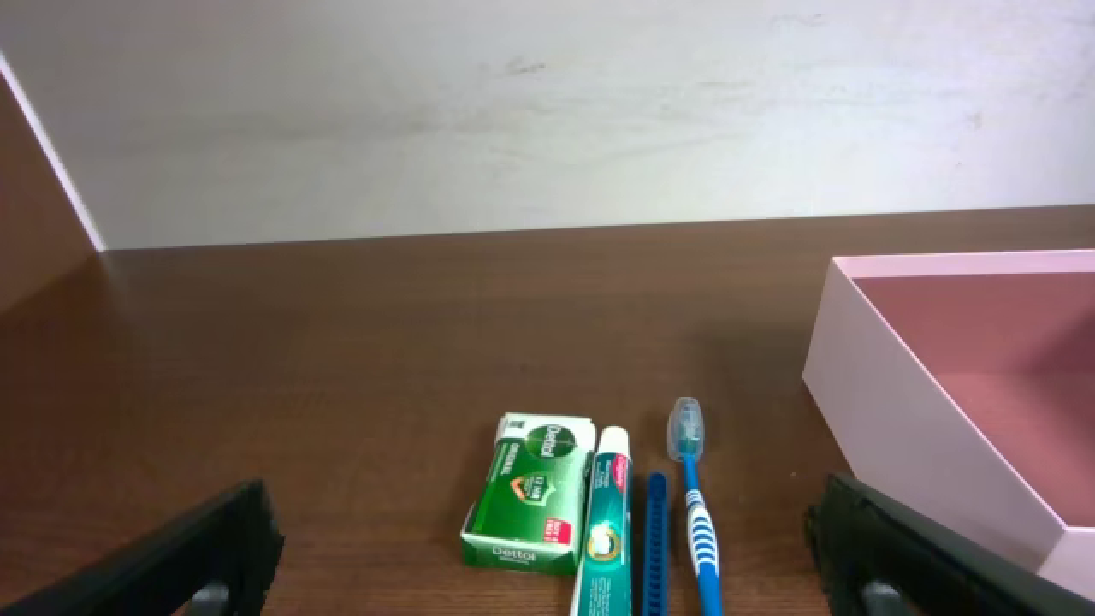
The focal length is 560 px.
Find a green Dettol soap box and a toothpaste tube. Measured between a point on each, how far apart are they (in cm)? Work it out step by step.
Green Dettol soap box: pixel (526, 515), depth ≈ 26.7 cm
Toothpaste tube: pixel (603, 589), depth ≈ 24.7 cm
Gap across the image ≈ 4.4 cm
Depth gap = 26.7 − 24.7 = 2.0 cm
Straight-line distance = √(gap across the image² + depth gap²) = √(4.4² + 2.0²) = 4.8 cm
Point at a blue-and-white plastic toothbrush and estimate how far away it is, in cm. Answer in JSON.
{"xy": [686, 420], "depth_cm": 32.5}
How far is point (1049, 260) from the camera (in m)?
0.33
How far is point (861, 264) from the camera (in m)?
0.33
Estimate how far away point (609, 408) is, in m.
0.37
